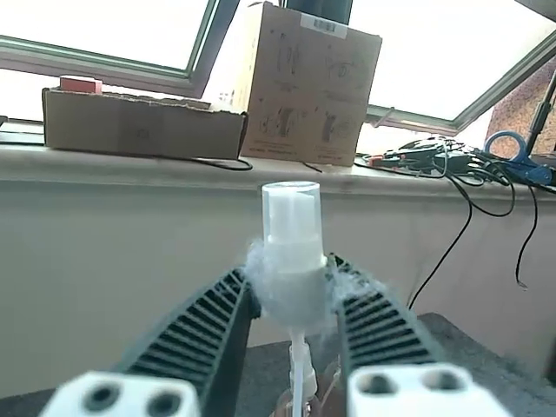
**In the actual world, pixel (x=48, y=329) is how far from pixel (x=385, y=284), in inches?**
19.7 inches.

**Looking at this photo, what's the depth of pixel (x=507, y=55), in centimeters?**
111.7 centimeters.

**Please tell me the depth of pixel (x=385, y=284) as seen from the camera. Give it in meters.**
0.677 meters.

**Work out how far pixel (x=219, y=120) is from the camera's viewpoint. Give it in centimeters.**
41.8 centimeters.

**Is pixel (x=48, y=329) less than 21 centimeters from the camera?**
No.

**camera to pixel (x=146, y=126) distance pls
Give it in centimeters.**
39.6 centimeters.

